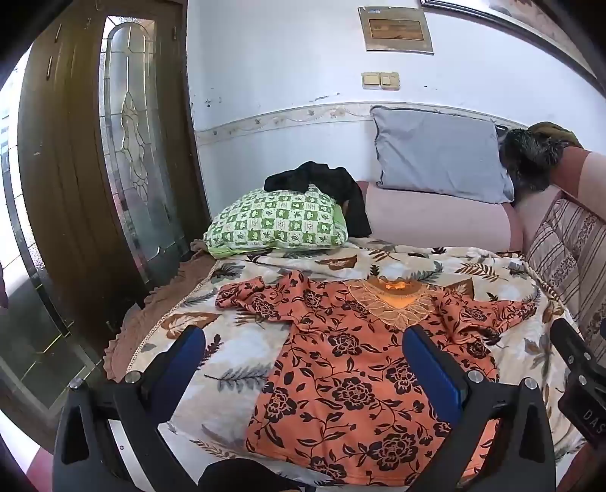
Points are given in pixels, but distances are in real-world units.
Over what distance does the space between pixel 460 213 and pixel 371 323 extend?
607 mm

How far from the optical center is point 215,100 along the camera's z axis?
3.508 ft

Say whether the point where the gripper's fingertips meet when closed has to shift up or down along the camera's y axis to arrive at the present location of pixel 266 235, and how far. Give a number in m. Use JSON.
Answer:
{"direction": "up", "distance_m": 0.118}

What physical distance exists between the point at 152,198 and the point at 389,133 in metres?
1.156

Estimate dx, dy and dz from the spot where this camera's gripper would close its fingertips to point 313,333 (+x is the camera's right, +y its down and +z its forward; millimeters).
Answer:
(27, 132, 376)

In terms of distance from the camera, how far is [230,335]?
516mm

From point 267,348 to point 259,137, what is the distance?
3.543 feet

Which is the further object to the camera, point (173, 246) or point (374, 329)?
point (173, 246)

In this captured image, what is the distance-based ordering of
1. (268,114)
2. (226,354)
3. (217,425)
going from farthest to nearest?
(268,114) → (226,354) → (217,425)

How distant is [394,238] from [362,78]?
2.542 ft

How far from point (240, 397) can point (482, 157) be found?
3.876 feet

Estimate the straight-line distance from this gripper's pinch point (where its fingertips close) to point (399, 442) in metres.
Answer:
0.336

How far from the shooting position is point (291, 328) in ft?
1.703

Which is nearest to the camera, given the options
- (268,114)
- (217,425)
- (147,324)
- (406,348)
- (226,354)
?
(406,348)

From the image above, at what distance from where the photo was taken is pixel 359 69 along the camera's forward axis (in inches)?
31.31

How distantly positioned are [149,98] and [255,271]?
1063 mm

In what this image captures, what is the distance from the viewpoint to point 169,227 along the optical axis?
43.89 inches

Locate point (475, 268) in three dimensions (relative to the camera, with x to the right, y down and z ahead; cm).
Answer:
(61.5, 2.9, 65.4)

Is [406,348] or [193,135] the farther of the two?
[193,135]

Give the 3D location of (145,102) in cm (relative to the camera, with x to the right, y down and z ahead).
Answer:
(-78.7, -79.0, 76.2)

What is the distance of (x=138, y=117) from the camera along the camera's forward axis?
2.493 ft

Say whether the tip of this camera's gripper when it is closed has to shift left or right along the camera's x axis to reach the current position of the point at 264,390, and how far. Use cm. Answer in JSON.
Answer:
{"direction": "left", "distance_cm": 7.1}

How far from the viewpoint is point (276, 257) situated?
31.76 inches

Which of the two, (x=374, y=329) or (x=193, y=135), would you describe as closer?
(x=374, y=329)

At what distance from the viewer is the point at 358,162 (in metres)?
1.028

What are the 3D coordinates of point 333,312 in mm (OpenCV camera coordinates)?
(80, 130, 569)

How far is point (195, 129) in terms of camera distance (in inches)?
46.20
